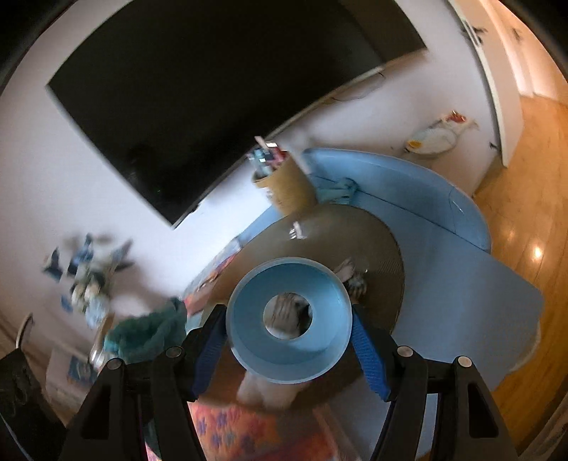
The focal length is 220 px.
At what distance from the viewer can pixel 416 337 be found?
0.185m

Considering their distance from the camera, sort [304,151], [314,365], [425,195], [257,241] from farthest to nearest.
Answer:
1. [304,151]
2. [257,241]
3. [425,195]
4. [314,365]

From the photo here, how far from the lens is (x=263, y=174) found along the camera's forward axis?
408mm

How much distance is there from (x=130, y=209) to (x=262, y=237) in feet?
1.249

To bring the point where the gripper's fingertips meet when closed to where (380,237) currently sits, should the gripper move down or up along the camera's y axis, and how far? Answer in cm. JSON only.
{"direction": "up", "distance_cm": 5.2}

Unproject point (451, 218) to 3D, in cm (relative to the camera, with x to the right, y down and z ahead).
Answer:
(20.5, -4.2, 21.3)

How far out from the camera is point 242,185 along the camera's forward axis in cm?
53.2

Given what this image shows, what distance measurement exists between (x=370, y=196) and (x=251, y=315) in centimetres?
33.5

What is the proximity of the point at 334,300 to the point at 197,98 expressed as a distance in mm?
426

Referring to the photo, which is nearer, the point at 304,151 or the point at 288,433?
the point at 288,433

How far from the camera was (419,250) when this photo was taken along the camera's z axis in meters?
0.246

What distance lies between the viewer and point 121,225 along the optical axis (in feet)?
1.473

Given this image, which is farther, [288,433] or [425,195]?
[425,195]

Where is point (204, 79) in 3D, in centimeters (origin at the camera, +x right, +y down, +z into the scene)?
(-15.7, -33.2, 30.1)

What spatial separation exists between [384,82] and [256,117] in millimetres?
506

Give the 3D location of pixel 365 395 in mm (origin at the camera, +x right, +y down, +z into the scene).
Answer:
(79, 144, 173)

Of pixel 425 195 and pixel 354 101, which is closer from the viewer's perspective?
pixel 425 195

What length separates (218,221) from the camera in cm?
55.1

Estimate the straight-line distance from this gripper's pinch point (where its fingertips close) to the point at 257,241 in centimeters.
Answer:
22.5

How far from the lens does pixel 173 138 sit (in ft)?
1.106

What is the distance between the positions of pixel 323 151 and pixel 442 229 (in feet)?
0.929

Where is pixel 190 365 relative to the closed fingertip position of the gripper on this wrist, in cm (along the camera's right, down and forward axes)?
(-3.6, 0.5, -6.4)

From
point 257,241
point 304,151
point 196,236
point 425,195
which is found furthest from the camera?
point 196,236

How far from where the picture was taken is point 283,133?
20.00 inches

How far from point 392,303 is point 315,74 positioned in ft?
1.566

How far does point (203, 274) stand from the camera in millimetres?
552

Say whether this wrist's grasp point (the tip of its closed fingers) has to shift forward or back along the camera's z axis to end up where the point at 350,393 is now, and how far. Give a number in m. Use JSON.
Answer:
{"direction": "forward", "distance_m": 0.054}
